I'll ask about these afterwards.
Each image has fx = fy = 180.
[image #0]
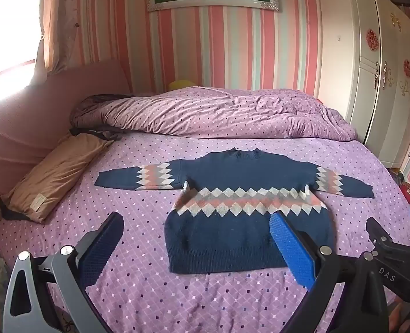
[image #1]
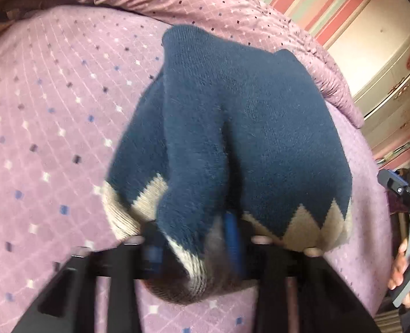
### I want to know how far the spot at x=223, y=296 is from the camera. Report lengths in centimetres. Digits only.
13

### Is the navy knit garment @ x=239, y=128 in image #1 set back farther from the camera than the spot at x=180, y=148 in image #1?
Yes.

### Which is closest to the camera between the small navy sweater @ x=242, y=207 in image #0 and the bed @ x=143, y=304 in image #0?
bed

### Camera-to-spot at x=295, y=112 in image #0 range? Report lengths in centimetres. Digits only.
110

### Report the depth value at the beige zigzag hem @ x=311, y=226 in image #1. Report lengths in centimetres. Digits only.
12

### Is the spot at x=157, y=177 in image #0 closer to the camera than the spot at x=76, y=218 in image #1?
No.

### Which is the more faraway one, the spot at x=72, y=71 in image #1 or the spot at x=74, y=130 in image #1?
spot at x=72, y=71 in image #1

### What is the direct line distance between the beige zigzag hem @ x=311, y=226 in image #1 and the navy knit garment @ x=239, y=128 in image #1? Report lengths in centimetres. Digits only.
10

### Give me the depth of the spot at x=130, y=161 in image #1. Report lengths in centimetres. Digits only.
12

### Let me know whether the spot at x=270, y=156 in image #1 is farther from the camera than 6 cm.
Yes.

